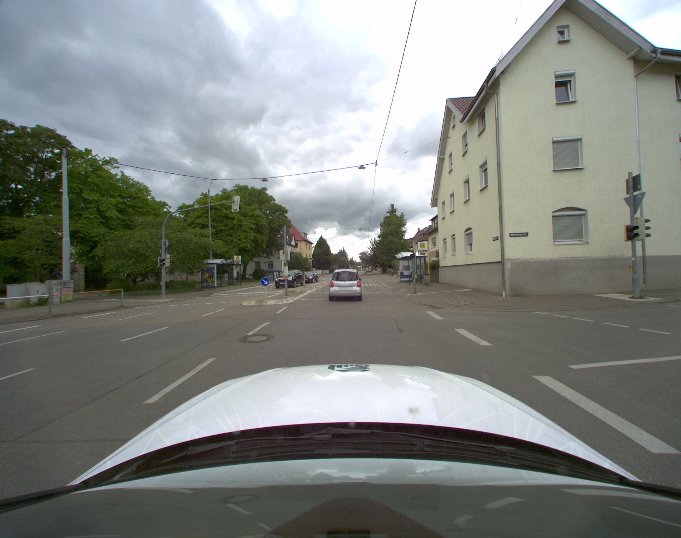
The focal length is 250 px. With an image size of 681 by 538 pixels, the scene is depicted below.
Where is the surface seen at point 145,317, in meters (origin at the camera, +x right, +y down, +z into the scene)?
(-7.69, 1.89, 9.79)

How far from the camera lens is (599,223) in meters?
10.9

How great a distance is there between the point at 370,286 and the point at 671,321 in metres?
17.5

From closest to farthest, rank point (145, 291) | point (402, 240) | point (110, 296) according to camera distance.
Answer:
point (110, 296) < point (145, 291) < point (402, 240)

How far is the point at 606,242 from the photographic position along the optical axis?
1082 cm

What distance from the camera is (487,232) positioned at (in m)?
13.0

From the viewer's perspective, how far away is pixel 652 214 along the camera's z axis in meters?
10.9

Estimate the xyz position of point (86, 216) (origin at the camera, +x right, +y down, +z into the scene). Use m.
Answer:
(-24.64, -4.77, 24.28)

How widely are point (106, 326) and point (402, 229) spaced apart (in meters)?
56.9

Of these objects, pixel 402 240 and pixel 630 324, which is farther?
pixel 402 240

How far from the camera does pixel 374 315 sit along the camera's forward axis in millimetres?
8715

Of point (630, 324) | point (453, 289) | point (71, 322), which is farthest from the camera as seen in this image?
point (453, 289)

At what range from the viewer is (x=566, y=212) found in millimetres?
11063

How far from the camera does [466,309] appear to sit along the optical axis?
9610 mm

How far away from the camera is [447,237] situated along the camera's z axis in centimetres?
1966

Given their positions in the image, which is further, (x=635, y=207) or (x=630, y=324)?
(x=635, y=207)

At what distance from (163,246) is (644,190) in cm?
2539

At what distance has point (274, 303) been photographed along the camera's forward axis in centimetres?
1166

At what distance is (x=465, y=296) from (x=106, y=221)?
34805 mm

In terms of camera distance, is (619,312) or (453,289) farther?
(453,289)

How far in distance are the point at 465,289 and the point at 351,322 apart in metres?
10.3

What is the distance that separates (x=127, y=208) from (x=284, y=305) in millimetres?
29834

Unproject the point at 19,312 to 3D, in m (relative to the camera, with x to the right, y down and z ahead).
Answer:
(-16.49, 2.23, 12.91)
